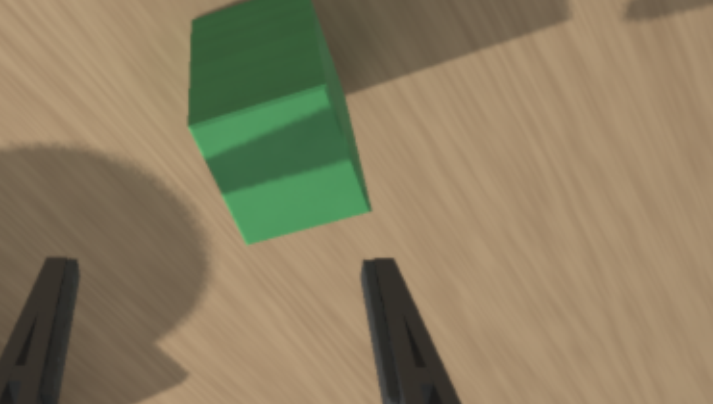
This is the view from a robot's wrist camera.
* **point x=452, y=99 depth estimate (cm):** 18.8
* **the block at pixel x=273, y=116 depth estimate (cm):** 13.8
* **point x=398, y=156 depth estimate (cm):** 19.7
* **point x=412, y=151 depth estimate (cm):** 19.7
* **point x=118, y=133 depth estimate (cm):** 18.1
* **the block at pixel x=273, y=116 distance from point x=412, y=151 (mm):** 65
